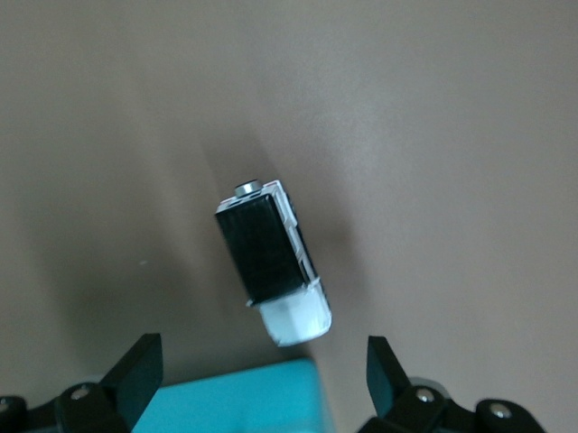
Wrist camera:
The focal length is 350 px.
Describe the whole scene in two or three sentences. A small black and white object with a silvery round tip at one end lies on a plain greyish surface. Below it, part of a bright turquoise object comes into view at the bottom edge. Black gripper fingers with visible screws reach in from the lower left and lower right.
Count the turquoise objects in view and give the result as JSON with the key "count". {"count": 1}
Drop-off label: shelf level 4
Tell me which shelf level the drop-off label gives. The drop-off label gives shelf level 4.
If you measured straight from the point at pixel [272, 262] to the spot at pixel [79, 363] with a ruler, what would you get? about 22.9 cm
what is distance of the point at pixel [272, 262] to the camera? about 22.8 cm
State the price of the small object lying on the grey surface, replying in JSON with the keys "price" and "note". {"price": null, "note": "The price can't be told from the photo."}
